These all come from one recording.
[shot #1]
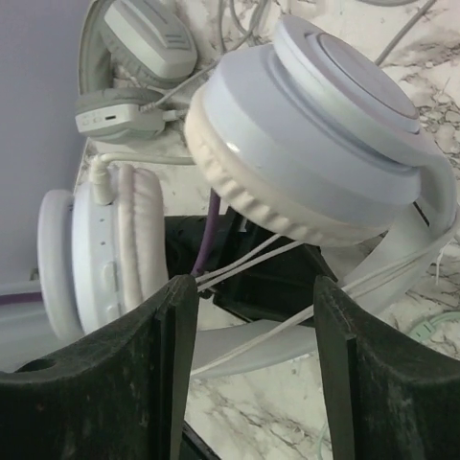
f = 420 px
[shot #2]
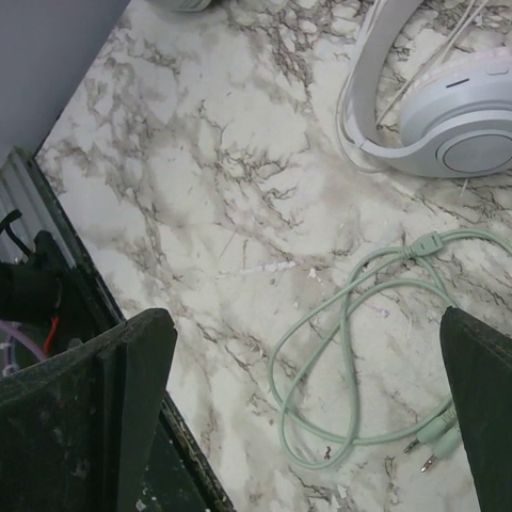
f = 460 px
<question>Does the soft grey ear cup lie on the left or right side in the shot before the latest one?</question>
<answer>left</answer>
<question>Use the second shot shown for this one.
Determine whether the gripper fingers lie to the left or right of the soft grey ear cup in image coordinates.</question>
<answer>left</answer>
